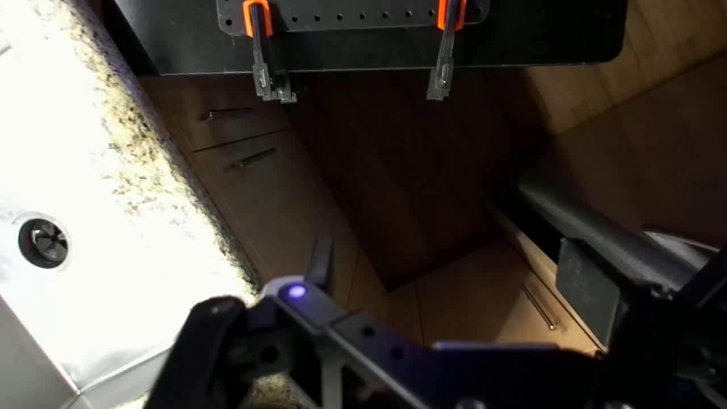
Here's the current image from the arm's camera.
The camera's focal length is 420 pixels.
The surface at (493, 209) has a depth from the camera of 131.0 centimeters.
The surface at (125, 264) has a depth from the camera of 68.2 centimeters.
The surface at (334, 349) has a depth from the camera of 9.1 centimeters.
